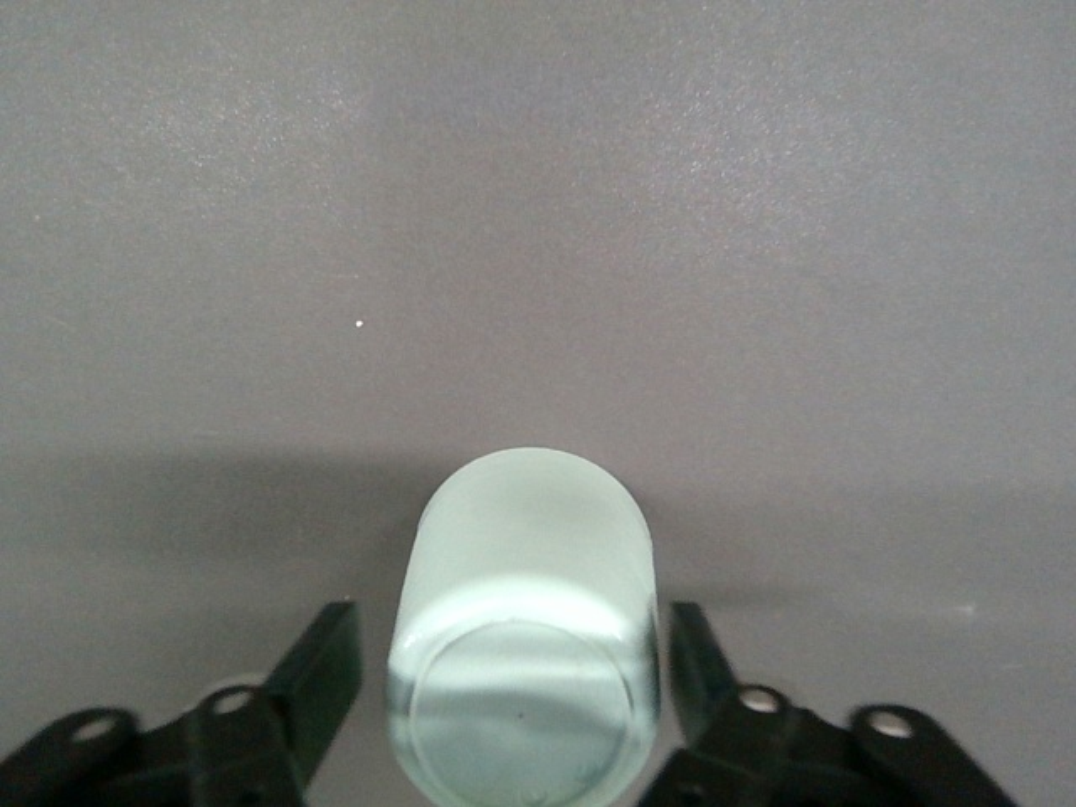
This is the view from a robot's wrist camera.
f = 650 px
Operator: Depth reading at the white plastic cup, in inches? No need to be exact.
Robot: 5 inches.
